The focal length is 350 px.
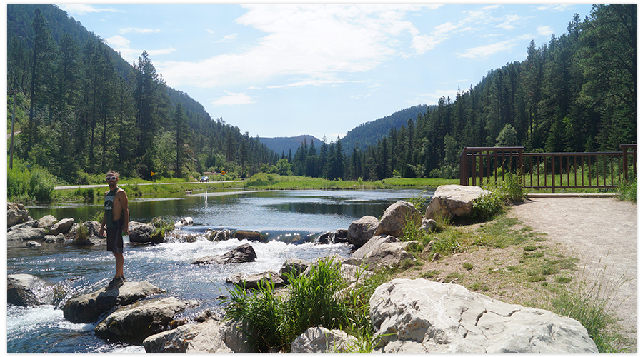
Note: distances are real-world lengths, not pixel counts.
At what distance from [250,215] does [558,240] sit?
18829 millimetres

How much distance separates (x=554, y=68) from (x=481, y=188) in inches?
2130

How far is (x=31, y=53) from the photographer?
169ft

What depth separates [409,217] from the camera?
33.4 ft

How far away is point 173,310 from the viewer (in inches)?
258

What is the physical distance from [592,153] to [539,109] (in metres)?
52.1

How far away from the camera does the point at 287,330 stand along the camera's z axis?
164 inches

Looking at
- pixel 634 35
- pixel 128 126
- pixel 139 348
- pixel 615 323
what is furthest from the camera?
pixel 128 126

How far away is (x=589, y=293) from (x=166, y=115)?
78990 millimetres

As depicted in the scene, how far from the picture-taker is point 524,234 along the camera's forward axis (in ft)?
23.1

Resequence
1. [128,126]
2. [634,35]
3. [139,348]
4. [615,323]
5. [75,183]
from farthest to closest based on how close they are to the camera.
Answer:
[128,126] > [75,183] > [634,35] > [139,348] > [615,323]

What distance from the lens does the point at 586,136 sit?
44719 millimetres

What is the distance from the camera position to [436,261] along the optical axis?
6.72 meters

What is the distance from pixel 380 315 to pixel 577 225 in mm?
5990

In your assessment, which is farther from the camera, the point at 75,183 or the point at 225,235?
the point at 75,183

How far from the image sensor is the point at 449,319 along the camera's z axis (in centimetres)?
299

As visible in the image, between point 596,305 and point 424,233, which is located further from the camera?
point 424,233

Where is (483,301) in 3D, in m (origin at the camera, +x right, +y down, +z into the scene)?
(1.60, 1.22, 3.45)

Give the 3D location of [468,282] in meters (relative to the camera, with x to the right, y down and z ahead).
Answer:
(2.23, 1.58, 5.28)

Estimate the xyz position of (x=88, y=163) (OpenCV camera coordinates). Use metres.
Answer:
(-32.57, -2.05, 48.69)

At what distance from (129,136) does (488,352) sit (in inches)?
2535

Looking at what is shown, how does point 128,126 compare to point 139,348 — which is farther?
point 128,126

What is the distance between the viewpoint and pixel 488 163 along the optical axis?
11031 mm
